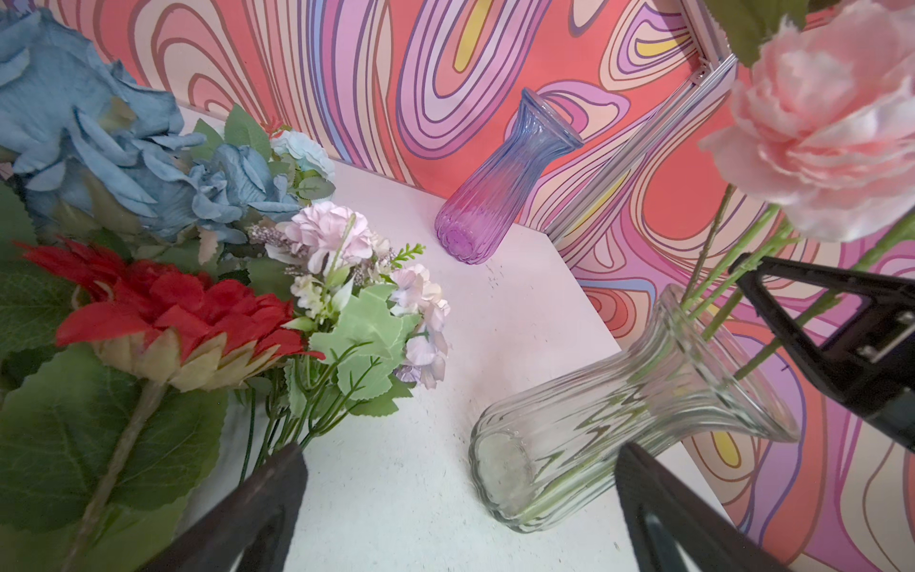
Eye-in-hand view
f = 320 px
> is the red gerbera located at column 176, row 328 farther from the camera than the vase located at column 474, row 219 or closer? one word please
closer
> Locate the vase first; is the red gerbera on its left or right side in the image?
left
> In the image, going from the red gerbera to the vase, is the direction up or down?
up
